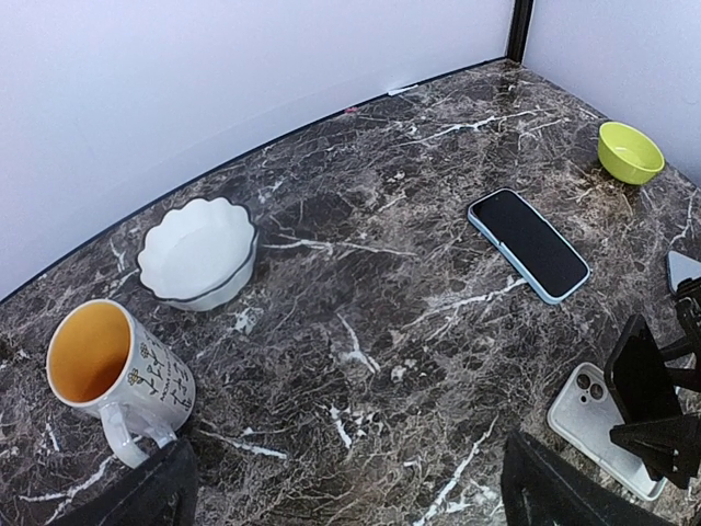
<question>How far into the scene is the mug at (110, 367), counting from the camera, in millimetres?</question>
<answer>The depth is 279 millimetres.</answer>
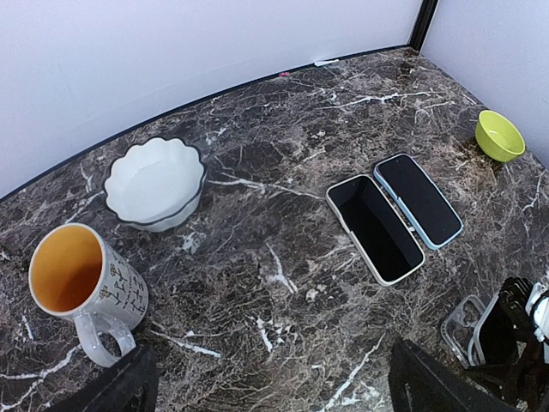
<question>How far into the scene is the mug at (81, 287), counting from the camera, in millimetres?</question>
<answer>The depth is 269 millimetres.</answer>
